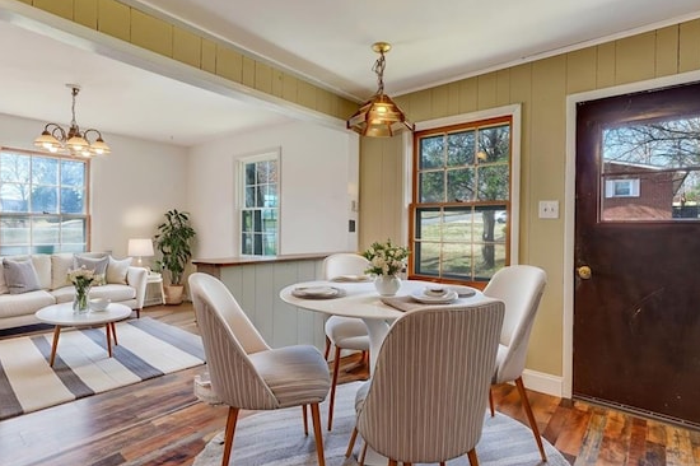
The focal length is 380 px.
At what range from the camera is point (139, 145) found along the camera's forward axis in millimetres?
5894

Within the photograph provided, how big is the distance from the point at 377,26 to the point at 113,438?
2.86 meters

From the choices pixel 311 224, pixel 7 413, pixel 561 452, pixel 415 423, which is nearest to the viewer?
pixel 415 423

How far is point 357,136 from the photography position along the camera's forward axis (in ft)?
12.6

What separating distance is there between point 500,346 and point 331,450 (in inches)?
42.0

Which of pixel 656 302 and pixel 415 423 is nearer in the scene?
pixel 415 423

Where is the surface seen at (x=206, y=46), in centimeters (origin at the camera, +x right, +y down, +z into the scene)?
(-93, -122, 255)

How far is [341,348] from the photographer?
246 cm

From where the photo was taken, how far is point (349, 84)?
338 cm

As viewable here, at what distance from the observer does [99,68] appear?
10.6 feet

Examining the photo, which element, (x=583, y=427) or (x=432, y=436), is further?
(x=583, y=427)

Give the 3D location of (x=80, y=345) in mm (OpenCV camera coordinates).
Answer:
(-2646, 1108, 3920)

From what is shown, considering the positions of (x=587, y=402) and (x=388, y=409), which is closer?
(x=388, y=409)

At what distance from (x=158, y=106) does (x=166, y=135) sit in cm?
153

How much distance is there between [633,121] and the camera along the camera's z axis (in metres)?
2.38

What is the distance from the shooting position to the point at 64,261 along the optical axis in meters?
4.92

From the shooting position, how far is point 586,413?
2.44 metres

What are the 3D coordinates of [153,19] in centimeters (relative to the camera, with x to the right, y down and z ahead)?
(-114, -124, 228)

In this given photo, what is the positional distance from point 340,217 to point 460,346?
2.95m

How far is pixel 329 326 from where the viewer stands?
267 centimetres

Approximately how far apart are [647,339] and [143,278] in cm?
525

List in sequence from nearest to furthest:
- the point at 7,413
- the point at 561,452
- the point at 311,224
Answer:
the point at 561,452
the point at 7,413
the point at 311,224

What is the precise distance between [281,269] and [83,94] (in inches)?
111
